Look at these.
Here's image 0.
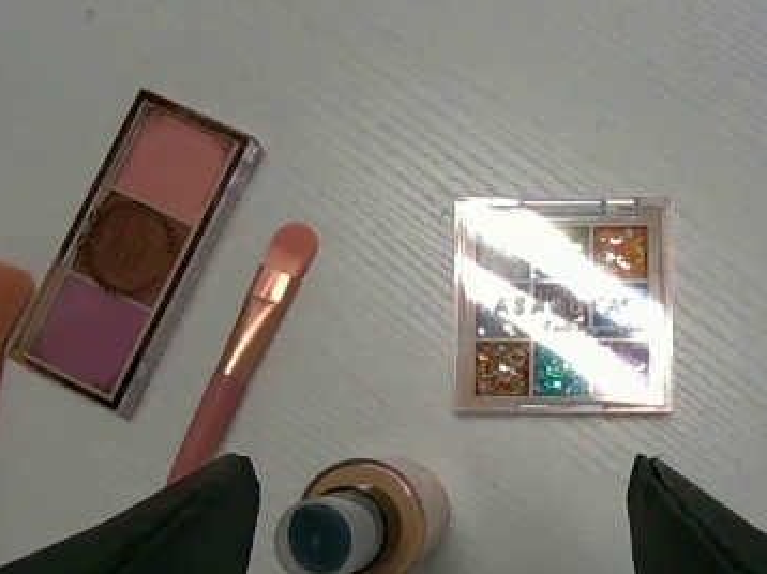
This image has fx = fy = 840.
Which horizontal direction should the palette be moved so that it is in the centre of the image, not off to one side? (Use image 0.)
Right.
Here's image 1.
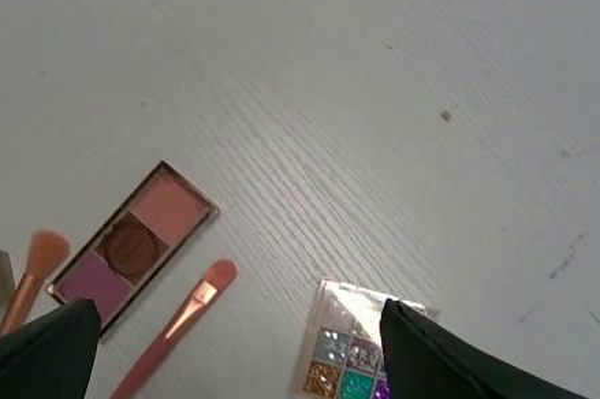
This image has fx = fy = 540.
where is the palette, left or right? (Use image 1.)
Left.
